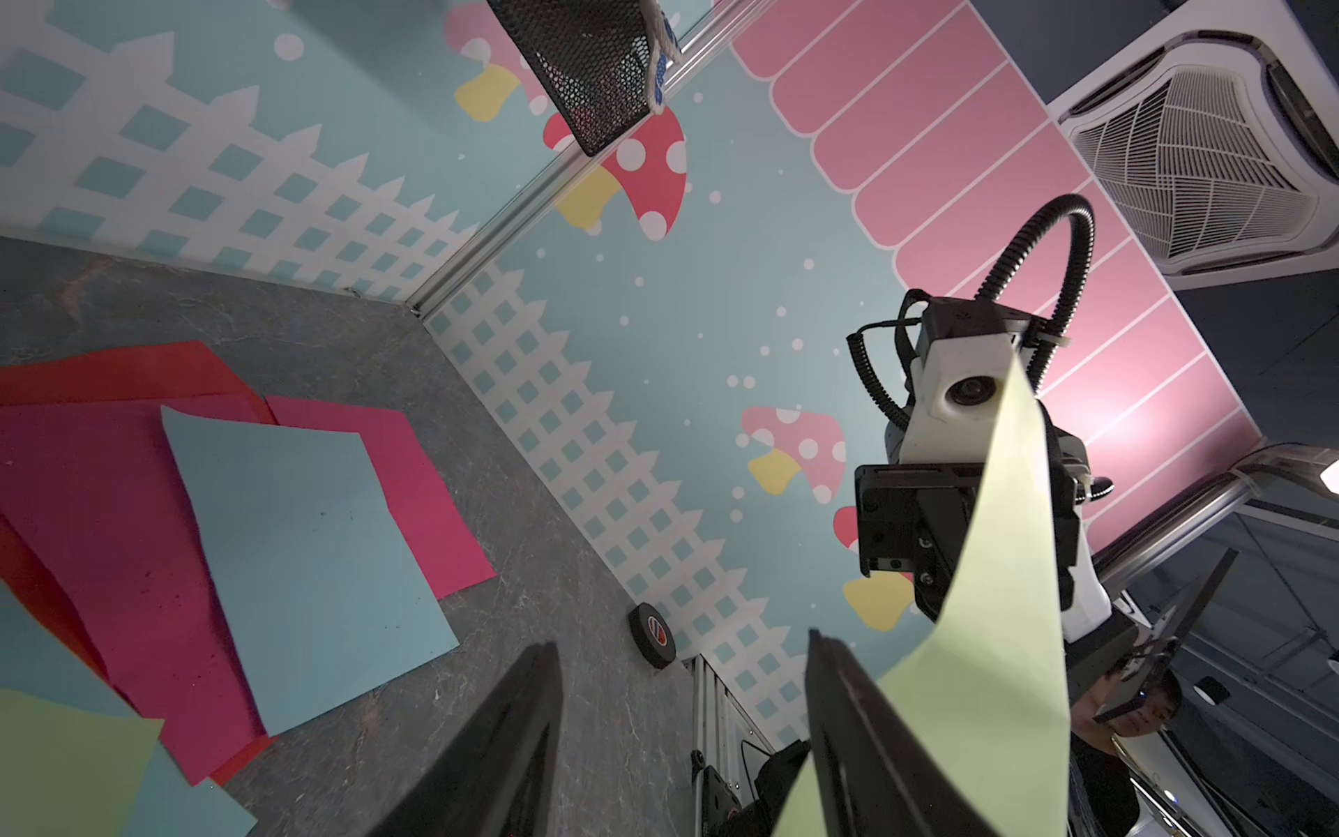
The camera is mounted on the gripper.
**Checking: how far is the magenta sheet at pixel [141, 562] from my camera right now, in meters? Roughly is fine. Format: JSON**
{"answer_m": 0.25}

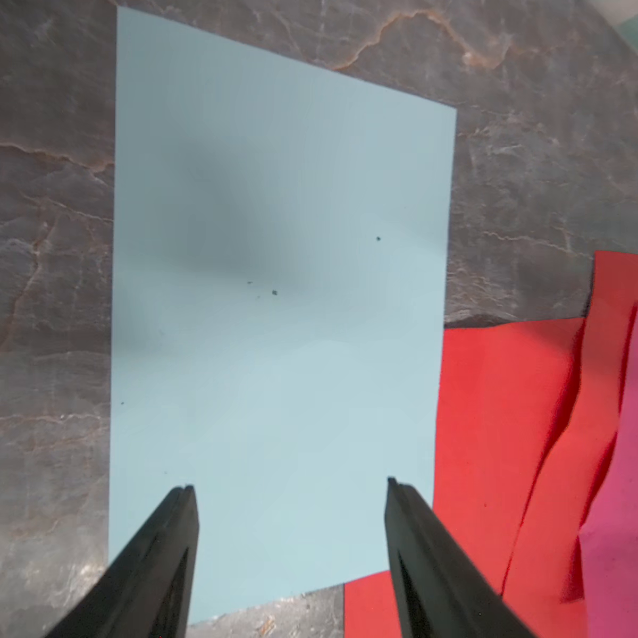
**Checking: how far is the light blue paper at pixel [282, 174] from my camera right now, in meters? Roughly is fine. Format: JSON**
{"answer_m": 0.14}

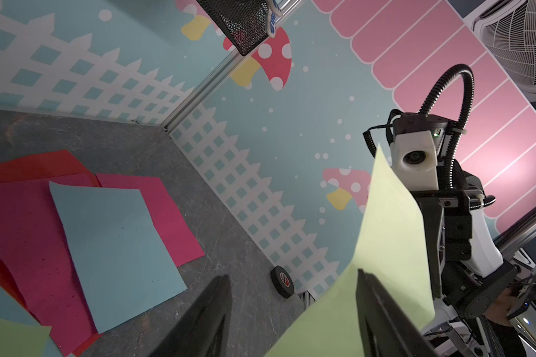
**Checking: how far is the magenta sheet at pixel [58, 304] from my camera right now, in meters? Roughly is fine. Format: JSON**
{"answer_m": 0.26}

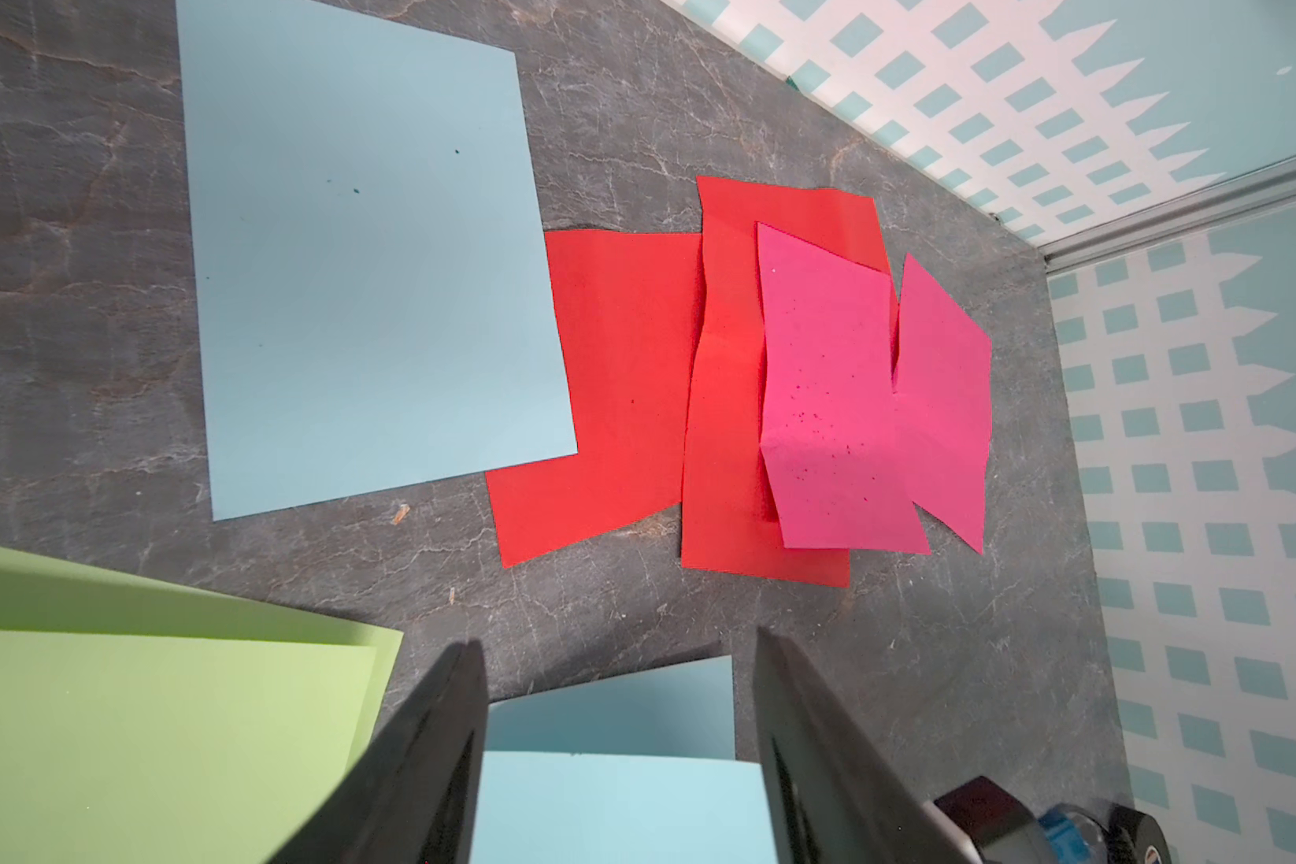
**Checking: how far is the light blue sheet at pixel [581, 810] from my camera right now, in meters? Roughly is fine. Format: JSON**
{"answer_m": 0.23}

